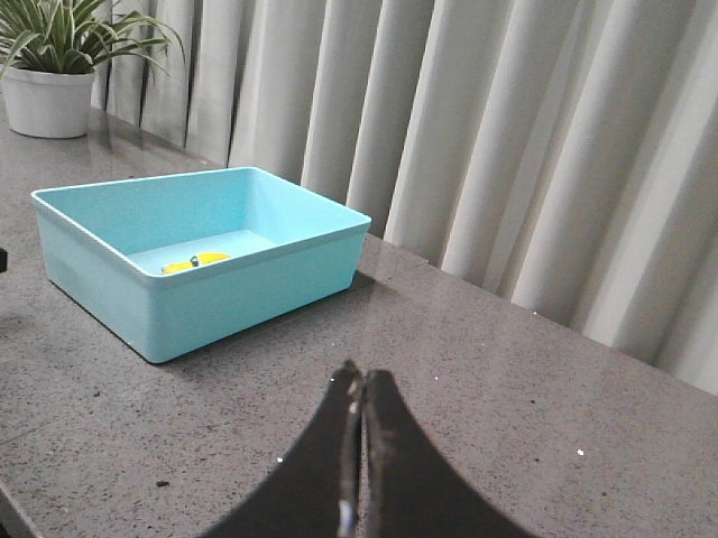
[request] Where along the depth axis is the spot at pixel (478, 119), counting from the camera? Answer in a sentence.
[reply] The spot at pixel (478, 119) sits about 81.1 centimetres away.
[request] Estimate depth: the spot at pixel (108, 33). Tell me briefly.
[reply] 106.7 centimetres or so.
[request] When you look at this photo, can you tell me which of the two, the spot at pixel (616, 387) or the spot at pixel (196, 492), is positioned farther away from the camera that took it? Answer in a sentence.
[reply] My answer is the spot at pixel (616, 387).
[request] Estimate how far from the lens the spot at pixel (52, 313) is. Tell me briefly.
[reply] Somewhere near 57.1 centimetres.
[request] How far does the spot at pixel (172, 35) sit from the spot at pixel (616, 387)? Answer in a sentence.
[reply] I get 107.3 centimetres.
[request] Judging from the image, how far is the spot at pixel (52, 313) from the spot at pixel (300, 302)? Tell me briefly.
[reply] Estimated: 26.0 centimetres.
